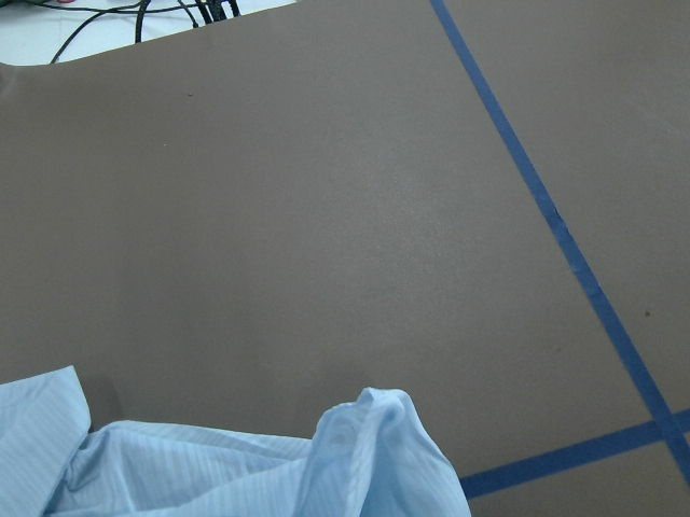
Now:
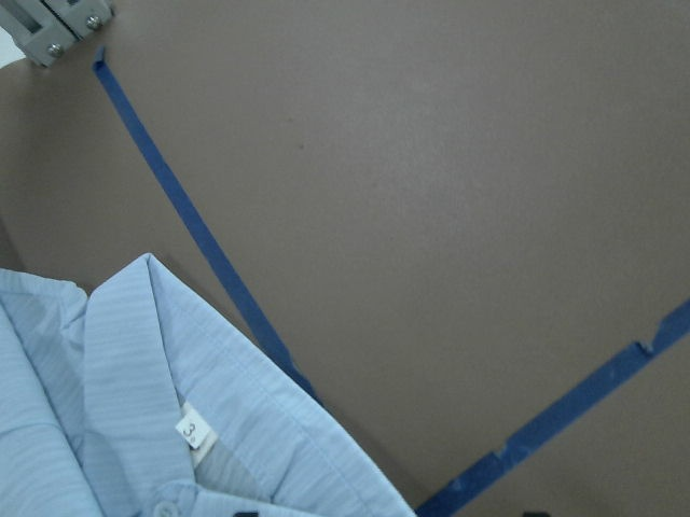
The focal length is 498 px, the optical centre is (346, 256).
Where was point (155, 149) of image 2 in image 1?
out of view
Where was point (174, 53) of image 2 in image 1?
[21, 150]
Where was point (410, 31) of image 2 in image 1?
[184, 219]
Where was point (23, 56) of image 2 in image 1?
out of view
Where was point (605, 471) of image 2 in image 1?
out of view
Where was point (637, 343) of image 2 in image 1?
out of view
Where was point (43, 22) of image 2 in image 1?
out of view
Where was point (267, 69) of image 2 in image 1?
[72, 199]
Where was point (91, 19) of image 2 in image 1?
out of view
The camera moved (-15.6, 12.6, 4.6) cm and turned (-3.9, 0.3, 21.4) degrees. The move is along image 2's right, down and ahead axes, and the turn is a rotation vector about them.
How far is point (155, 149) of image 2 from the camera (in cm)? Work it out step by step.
Same point in image 1: out of view, so can't triangulate
Estimated depth ≈ 30.8 cm
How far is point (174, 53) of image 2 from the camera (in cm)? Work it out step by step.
Same point in image 1: (21, 150)
Lens distortion: small
Without the rotation = (21, 150) rotated by (3.9, -0.3, -21.4) degrees = (-8, 243)
Disparity in y = 243 - 53 = 190 px
Pixels from centre = 243 - 256 = -13 px
Depth = (focal length × move down - pixels from centre × move ahead) / disparity = (498 × 12.6 - (-13) × 4.6) / 190 = (6274.8 - (-59.8)) / 190 = 6334.6 / 190 = 33.3 cm
